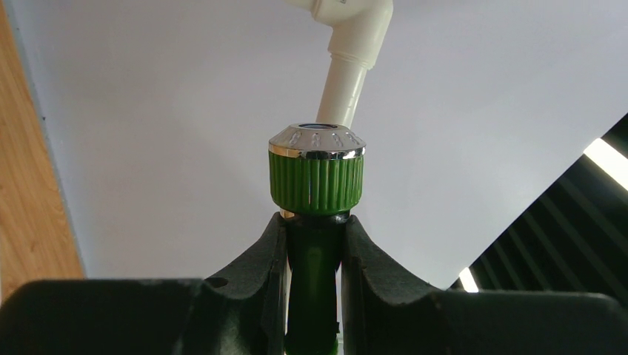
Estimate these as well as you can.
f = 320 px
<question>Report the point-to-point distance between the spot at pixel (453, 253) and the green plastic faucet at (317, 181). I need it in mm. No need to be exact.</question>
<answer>781</answer>
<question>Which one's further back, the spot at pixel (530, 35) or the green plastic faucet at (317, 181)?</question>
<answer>spot at pixel (530, 35)</answer>
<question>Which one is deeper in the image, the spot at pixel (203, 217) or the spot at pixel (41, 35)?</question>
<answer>spot at pixel (203, 217)</answer>
